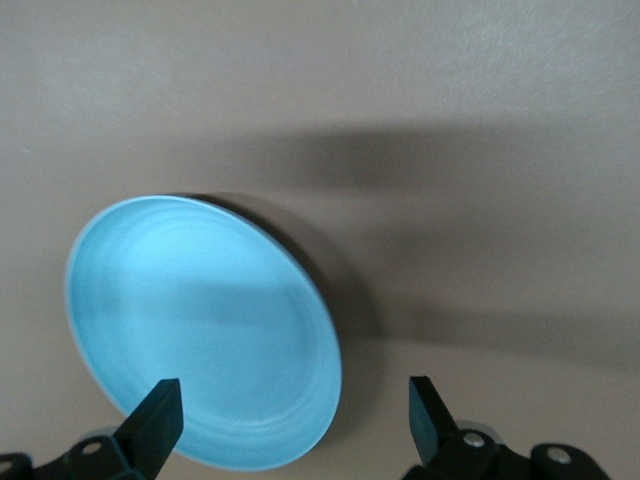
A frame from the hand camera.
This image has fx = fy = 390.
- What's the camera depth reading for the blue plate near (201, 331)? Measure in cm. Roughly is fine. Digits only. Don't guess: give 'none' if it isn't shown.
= 27
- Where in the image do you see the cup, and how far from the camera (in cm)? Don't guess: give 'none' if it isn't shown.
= none
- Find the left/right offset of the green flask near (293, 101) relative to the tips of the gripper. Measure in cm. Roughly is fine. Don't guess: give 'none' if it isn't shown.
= none
